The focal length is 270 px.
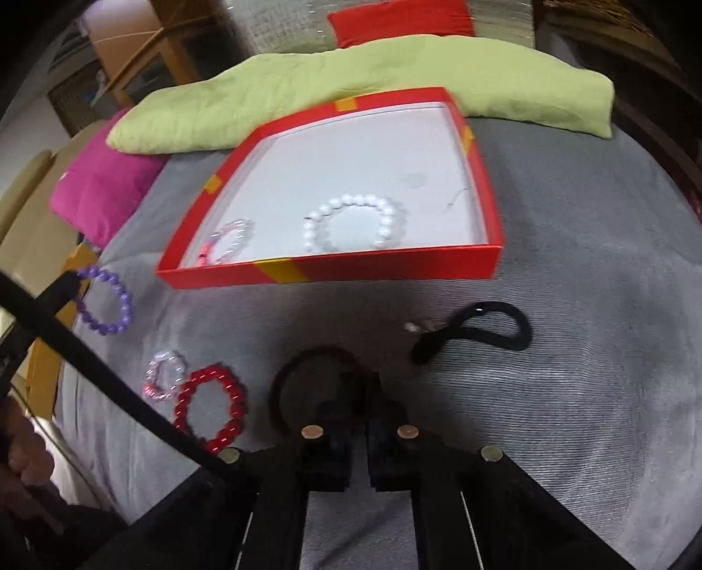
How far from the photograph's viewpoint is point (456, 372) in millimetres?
123

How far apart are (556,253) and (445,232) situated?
80 mm

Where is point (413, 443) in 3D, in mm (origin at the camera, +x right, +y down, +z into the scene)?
(18, 41, 74)

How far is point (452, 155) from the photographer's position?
0.651 ft

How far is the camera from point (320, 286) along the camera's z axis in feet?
0.550

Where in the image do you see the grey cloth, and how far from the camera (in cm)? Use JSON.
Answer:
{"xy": [570, 416], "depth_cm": 9.5}

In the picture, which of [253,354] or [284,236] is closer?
[253,354]

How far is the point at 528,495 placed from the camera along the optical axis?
4.7 cm

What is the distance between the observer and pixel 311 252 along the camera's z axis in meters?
0.177

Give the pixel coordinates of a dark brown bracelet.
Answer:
(281,381)

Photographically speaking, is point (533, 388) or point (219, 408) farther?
point (219, 408)

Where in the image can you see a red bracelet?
(210,373)

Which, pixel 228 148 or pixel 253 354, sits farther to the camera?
pixel 228 148

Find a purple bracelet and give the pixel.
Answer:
[123,302]

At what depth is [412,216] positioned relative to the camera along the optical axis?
0.174 metres

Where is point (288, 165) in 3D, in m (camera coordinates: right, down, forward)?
(-0.073, -0.154, 0.255)

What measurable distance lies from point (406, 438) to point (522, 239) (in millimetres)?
149

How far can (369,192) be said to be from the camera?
7.70 inches

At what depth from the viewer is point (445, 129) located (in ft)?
0.728

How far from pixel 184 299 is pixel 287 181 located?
0.480 feet

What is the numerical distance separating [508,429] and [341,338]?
3.92 inches
